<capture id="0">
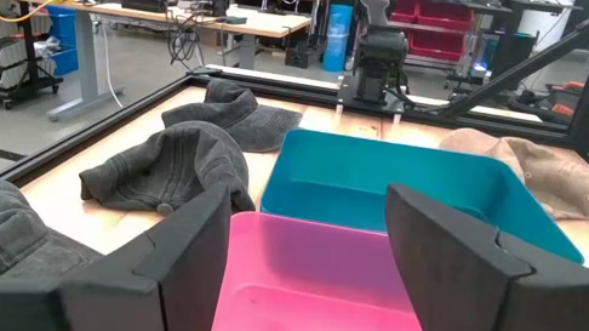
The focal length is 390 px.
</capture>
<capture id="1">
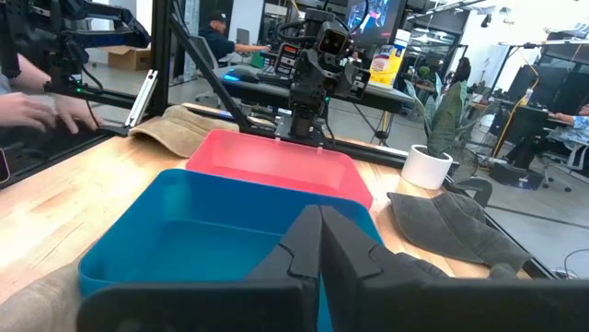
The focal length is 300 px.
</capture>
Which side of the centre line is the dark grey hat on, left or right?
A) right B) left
A

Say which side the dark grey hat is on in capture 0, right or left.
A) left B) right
A

